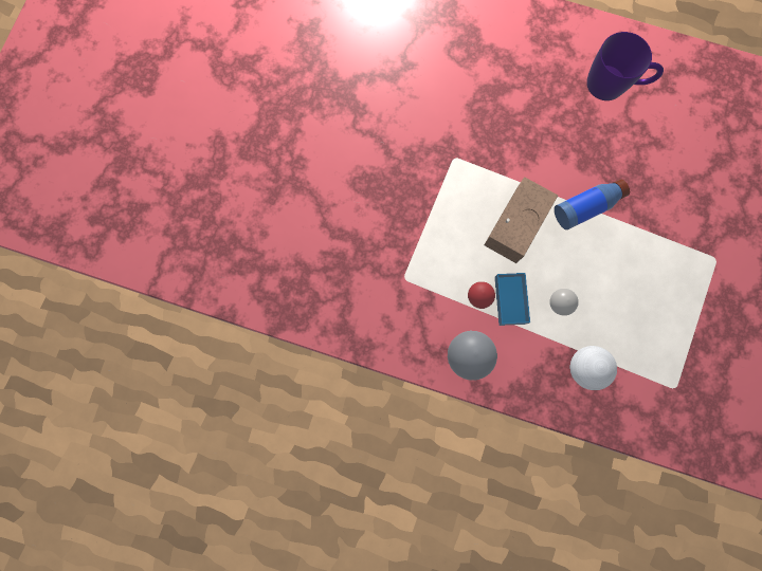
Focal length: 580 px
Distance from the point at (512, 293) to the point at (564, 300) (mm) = 82
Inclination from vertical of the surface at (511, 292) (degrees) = 90
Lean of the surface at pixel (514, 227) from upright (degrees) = 88
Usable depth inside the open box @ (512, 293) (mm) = 21
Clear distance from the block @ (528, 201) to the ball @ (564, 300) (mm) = 73
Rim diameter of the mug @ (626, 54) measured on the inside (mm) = 78
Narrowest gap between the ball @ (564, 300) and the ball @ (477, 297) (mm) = 86
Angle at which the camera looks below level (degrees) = 79
